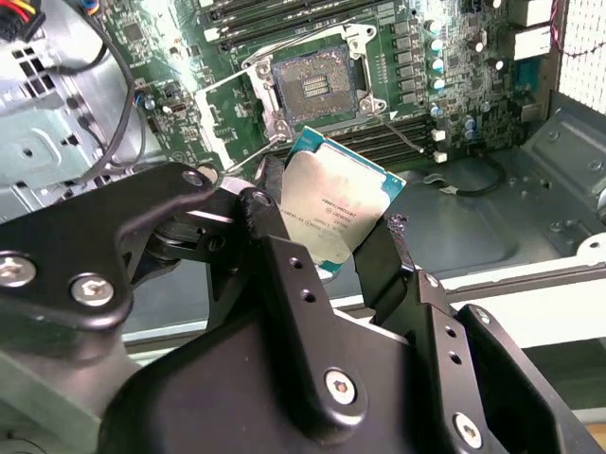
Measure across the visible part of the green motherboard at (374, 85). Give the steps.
Real size ≈ 29.9 cm
Endpoints: (136, 85), (516, 85)
Apparent size = 516 - 136 = 380 px
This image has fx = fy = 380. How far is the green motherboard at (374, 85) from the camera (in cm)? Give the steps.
Distance from the camera = focal length × real size / apparent size = 380 × 29.9 / 380 = 29.9 cm
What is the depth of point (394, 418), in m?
0.07
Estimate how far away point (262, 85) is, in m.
0.29
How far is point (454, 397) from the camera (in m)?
0.07
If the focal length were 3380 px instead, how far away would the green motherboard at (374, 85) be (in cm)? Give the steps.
Distance from the camera = focal length × real size / apparent size = 3380 × 29.9 / 380 = 266.0 cm
